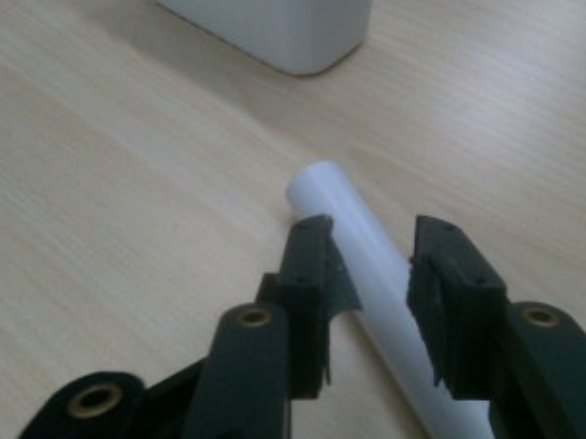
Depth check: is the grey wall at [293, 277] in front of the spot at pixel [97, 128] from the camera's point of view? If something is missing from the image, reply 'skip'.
skip
Depth-wise, the spot at pixel [79, 81] or the tube at [363, 237]: which comes first? Use a full sentence. If something is missing from the image, reply 'skip'.
In this photo, of the spot at pixel [79, 81] and the tube at [363, 237], the one closer to the camera is the tube at [363, 237].
